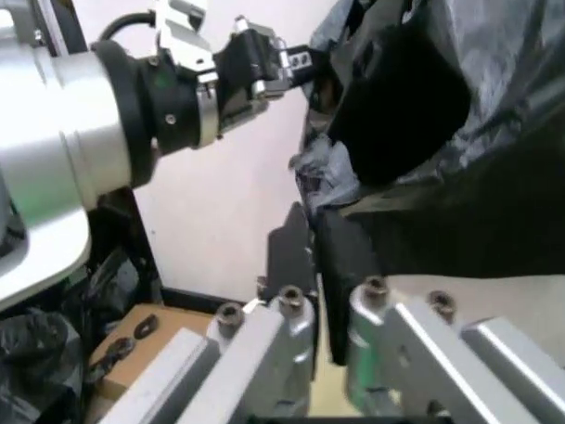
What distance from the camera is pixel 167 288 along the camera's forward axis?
0.899m

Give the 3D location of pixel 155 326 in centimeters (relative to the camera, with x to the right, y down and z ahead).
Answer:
(-32.1, 21.5, 74.9)

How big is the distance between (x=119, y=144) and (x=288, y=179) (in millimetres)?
433

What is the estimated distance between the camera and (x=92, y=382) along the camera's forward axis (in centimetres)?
66.0

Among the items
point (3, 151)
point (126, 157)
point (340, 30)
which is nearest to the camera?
point (3, 151)

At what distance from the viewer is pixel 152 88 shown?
171 mm

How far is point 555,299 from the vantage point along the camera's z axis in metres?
0.441

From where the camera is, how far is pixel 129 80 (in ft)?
0.526

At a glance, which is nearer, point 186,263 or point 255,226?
point 255,226

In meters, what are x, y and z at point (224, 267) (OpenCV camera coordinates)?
(-0.148, 0.104, 0.754)

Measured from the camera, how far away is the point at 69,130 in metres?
0.141

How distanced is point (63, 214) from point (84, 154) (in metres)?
0.025

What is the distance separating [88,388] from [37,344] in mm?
142

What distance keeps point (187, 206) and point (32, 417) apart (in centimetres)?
43.1

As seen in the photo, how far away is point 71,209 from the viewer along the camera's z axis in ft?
0.490

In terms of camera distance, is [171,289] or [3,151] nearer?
[3,151]

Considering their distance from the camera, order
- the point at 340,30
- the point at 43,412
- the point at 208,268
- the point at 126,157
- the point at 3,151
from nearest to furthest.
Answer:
the point at 3,151 → the point at 126,157 → the point at 340,30 → the point at 43,412 → the point at 208,268

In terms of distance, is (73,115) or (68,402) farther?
(68,402)

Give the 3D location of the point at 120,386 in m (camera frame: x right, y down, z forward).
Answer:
(-0.352, 0.283, 0.639)

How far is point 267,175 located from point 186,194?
0.777ft

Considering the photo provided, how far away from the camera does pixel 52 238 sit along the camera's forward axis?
147mm

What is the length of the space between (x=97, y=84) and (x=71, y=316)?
793 mm

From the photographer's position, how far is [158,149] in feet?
0.584
